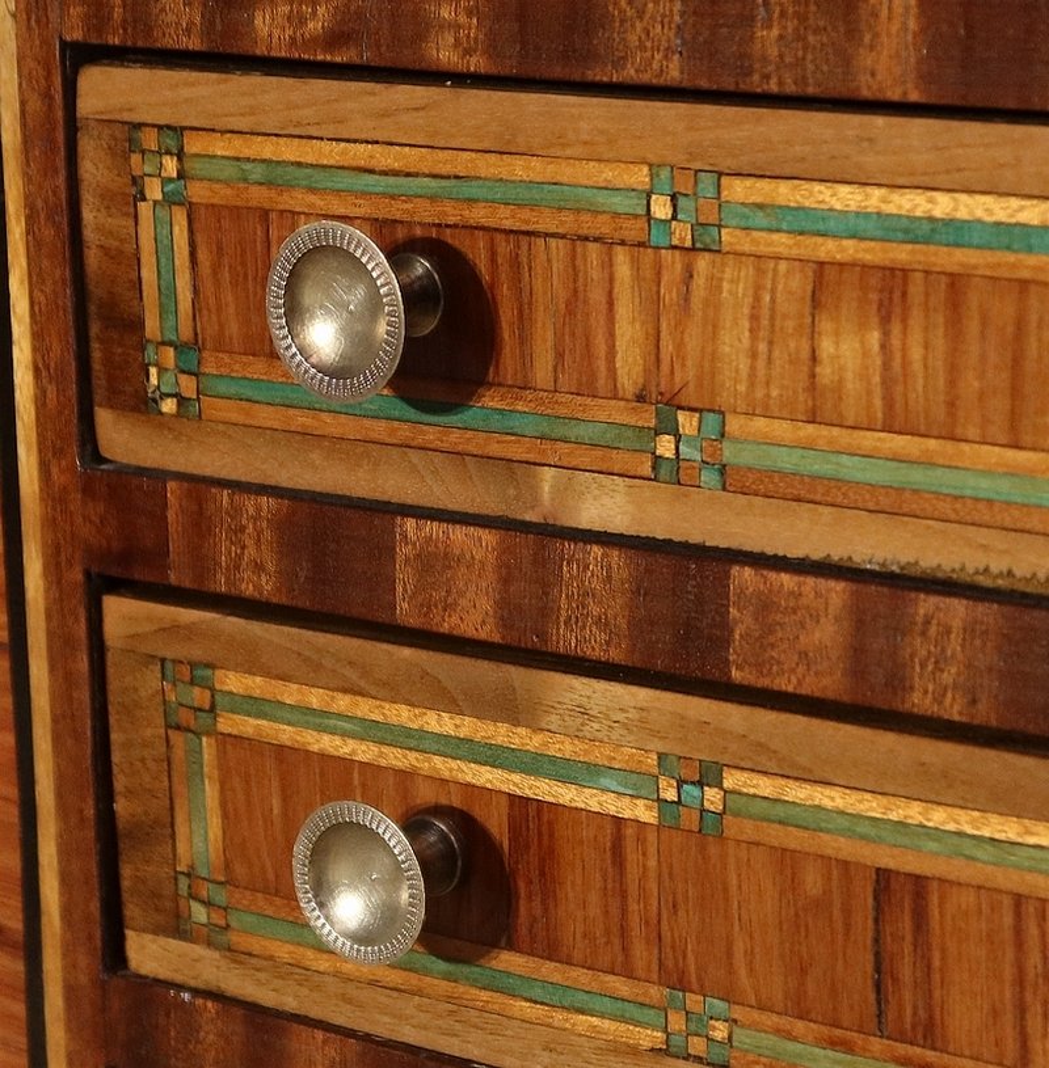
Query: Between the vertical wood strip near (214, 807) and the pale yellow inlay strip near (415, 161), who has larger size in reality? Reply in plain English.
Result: Looks like the pale yellow inlay strip.
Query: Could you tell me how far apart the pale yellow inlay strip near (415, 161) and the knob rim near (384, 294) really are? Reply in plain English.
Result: It comes to 18 mm.
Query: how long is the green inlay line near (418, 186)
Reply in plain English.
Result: It's about 53 mm long.
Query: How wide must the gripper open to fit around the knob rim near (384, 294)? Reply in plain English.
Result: roughly 20 mm
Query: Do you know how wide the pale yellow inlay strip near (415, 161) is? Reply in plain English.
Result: That'd be about 3 mm.
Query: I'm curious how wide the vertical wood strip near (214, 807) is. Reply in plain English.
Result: I'd say 2 mm.
